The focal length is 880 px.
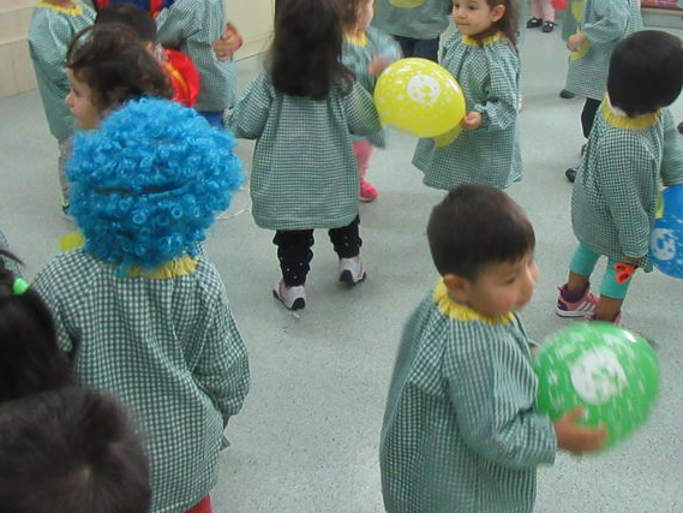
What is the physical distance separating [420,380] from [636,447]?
924 millimetres

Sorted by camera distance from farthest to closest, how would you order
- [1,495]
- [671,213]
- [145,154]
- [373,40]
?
[373,40], [671,213], [145,154], [1,495]

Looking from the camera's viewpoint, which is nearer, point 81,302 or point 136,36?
point 81,302

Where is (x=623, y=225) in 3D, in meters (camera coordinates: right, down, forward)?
(0.68, -0.07, 2.07)

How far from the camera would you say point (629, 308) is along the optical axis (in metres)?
2.47

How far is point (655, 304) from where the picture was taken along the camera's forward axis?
97.6 inches

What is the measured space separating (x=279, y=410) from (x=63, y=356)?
40.4 inches

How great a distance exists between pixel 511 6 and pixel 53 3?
1.44 m

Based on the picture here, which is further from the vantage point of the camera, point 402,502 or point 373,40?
point 373,40

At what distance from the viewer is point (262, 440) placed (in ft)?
6.76

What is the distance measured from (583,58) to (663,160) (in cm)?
118

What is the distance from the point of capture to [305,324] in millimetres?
2479

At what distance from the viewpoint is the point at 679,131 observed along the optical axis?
3581 millimetres

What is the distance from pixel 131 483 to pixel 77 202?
1.79 feet

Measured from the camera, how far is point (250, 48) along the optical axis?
4859 mm

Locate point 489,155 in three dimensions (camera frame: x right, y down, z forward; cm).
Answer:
(42, -29, 248)

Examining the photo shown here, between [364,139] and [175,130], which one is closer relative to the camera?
[175,130]

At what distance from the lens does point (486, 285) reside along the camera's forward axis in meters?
1.17

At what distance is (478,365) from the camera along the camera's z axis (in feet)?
3.89

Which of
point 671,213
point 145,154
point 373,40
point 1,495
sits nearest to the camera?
point 1,495

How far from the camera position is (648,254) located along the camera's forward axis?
207 cm

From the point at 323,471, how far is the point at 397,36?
209 cm

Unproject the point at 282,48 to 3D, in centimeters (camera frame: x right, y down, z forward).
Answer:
(-14, -51, 215)
